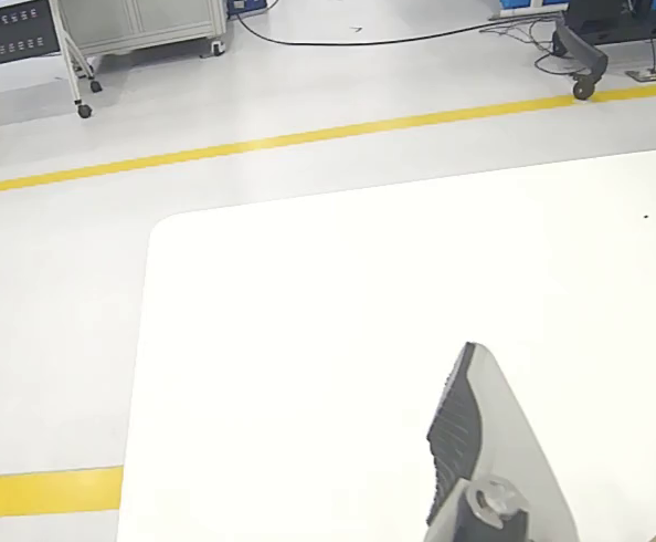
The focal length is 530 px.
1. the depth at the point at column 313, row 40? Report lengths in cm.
Roughly 303.4 cm.
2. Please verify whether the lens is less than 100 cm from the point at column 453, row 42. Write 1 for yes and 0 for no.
0
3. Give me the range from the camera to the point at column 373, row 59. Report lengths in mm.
It's roughly 2734 mm from the lens.
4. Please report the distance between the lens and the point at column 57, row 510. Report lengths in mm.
About 945 mm.
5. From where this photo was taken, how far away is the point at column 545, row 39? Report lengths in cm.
Roughly 276.2 cm from the viewpoint.
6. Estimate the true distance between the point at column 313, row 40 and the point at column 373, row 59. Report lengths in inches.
Best guess: 19.1 in.
